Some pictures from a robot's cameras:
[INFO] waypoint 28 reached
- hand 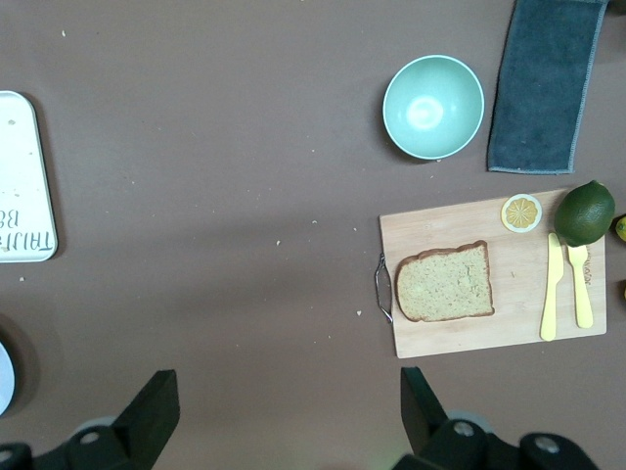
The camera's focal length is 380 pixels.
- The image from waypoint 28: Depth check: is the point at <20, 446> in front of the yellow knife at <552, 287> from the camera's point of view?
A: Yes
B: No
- A
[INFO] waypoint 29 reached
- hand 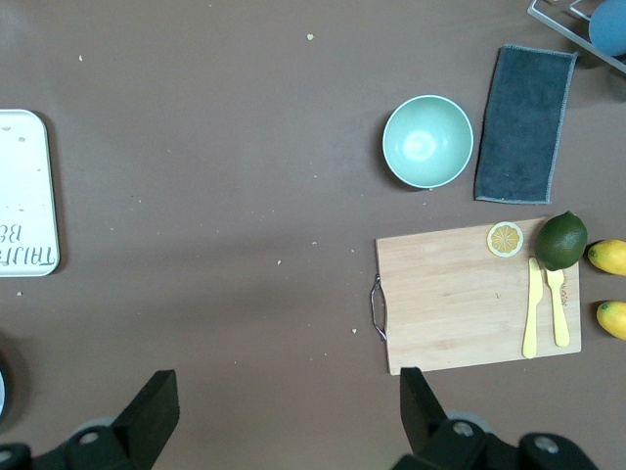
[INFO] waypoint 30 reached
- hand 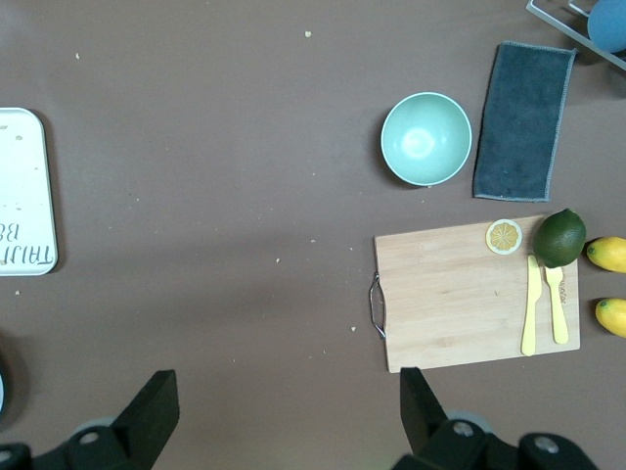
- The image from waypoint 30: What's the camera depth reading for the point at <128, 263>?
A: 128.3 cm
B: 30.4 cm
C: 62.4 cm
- C
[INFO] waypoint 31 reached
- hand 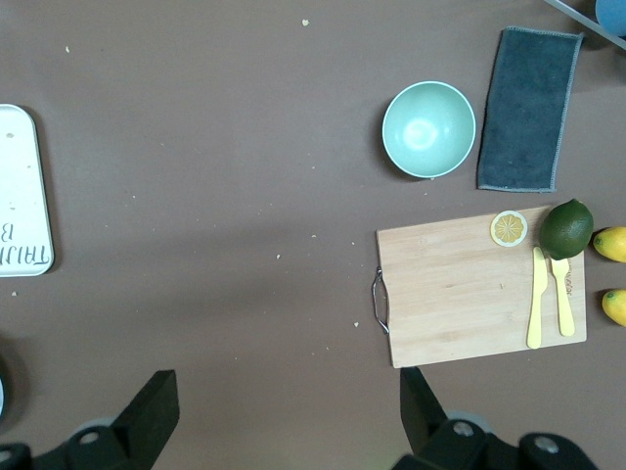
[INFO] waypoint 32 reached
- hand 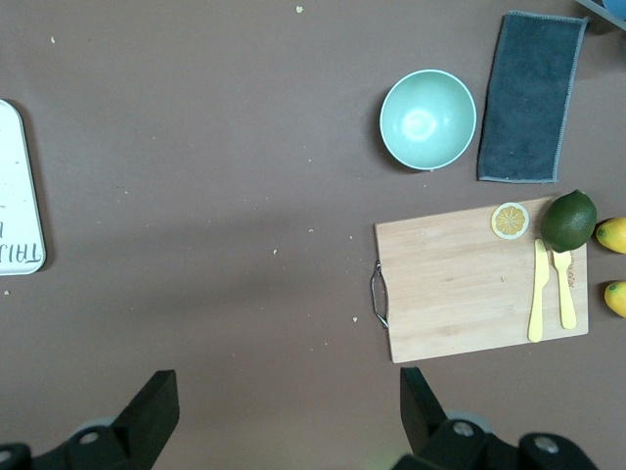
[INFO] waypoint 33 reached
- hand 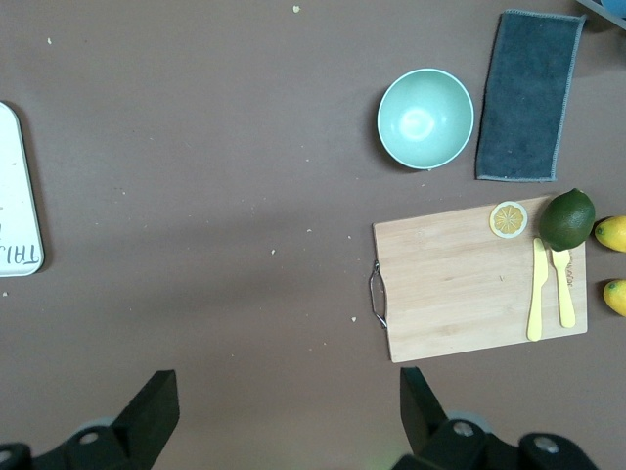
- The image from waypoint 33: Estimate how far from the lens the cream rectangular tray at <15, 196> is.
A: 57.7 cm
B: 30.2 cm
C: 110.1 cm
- A
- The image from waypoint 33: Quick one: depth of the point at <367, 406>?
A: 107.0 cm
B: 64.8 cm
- B
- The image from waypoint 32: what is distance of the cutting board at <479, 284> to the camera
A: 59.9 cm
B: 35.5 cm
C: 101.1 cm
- A
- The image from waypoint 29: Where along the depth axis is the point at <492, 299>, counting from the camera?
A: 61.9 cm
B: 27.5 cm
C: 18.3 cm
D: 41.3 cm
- A
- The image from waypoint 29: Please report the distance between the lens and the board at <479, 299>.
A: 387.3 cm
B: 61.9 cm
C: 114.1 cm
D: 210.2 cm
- B
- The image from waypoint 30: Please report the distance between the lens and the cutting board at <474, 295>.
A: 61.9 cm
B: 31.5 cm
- A
